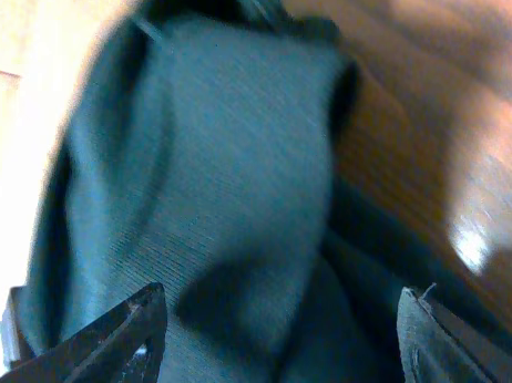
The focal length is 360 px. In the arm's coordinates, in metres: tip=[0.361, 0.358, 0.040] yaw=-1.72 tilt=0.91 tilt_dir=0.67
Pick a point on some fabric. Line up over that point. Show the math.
Fabric: at (186, 206)
Where the gripper would land: (321, 305)
Gap right in the image ≈ -0.028 m
Gap up in the image ≈ 0.029 m
Image right, in the arm's axes = (cos(yaw), sin(yaw)) = (cos(-1.72), sin(-1.72)) = (-0.149, -0.989)
Image up, in the arm's axes = (-sin(yaw), cos(yaw)) = (0.989, -0.149)
Move = gap right · image right + gap up · image up = -0.028 · (-0.149, -0.989) + 0.029 · (0.989, -0.149) = (0.033, 0.023) m
Goal = tip + move = (0.361, 0.358) + (0.033, 0.023) = (0.394, 0.381) m
Distance to move = √(0.033² + 0.023²) = 0.040 m
Lined up to begin with (within 0.02 m)? 0.040 ≥ 0.02, so no
